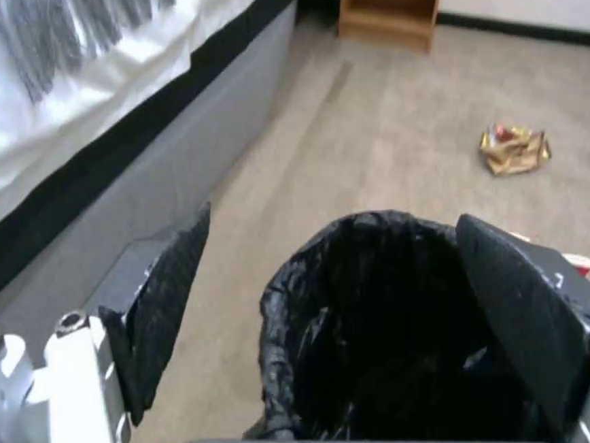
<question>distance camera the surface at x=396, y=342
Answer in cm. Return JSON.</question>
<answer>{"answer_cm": 40.7}</answer>
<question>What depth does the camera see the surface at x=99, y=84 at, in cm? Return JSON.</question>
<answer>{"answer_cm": 44.2}</answer>
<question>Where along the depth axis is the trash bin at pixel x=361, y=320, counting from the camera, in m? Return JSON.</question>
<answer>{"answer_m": 0.395}</answer>
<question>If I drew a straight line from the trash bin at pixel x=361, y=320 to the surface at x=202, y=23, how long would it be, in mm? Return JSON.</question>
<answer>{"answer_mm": 510}</answer>
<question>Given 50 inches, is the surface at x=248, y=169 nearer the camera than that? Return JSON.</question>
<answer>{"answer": true}</answer>
